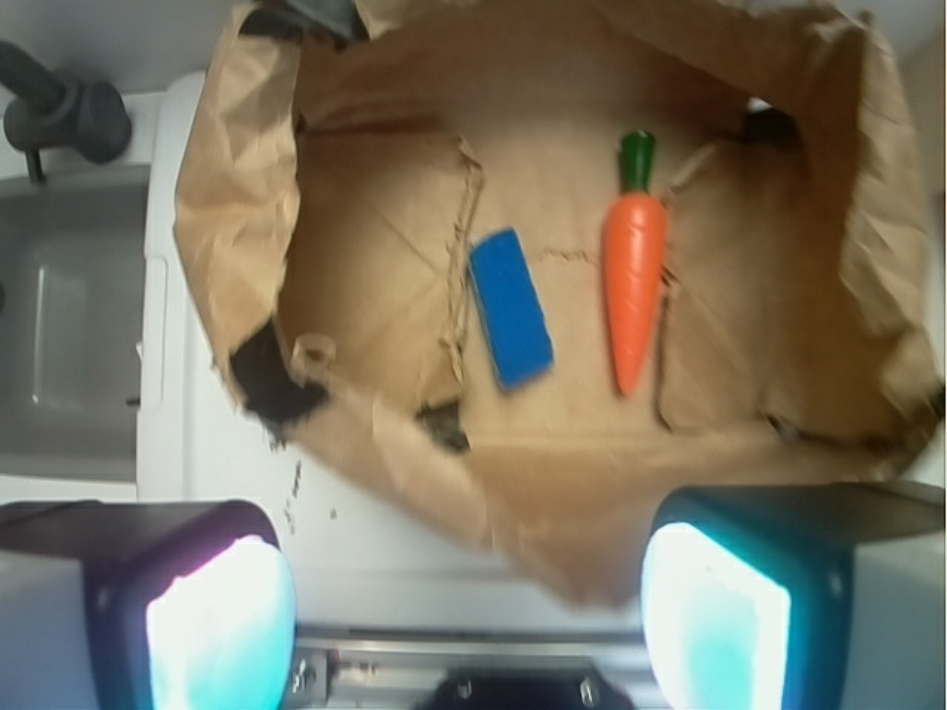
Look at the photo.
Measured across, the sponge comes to 2.9 centimeters.
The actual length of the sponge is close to 7.1 centimeters.
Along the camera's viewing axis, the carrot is 23.3 centimeters out.
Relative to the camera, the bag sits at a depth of 18.8 centimeters.
